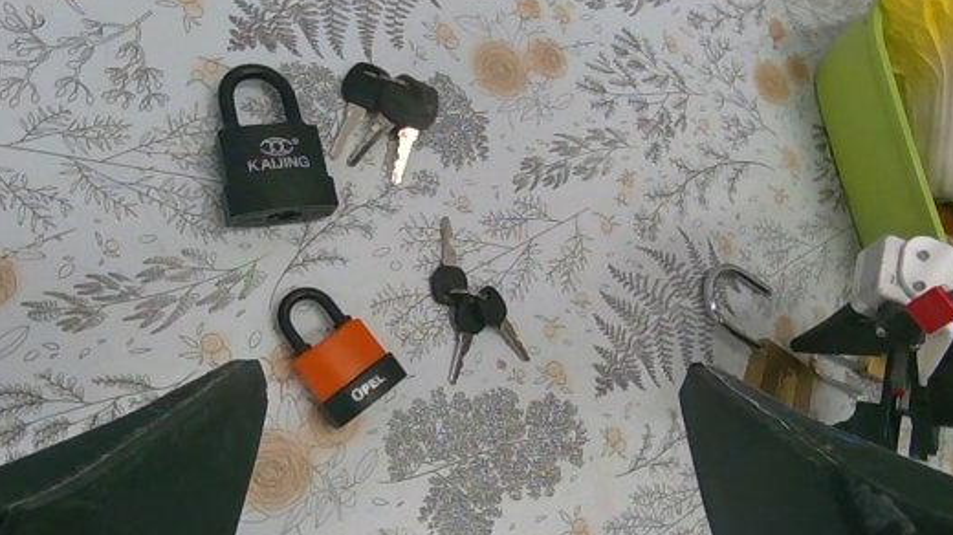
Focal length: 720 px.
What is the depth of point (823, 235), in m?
0.589
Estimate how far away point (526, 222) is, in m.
0.462
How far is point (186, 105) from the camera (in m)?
0.380
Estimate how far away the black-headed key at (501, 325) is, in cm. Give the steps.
Actual size: about 4.8 cm
Opposite edges: (482, 287), (517, 356)
Size in the image = sqrt((517 - 482)^2 + (356 - 287)^2) = 77 px
Depth = focal length * actual size / size in the image = 720 * 4.8 / 77 = 44.9 cm
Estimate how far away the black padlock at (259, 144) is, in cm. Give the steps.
Actual size: about 5.1 cm
Opposite edges: (221, 148), (319, 139)
Size in the image = sqrt((319 - 221)^2 + (148 - 139)^2) = 98 px
Depth = focal length * actual size / size in the image = 720 * 5.1 / 98 = 37.5 cm
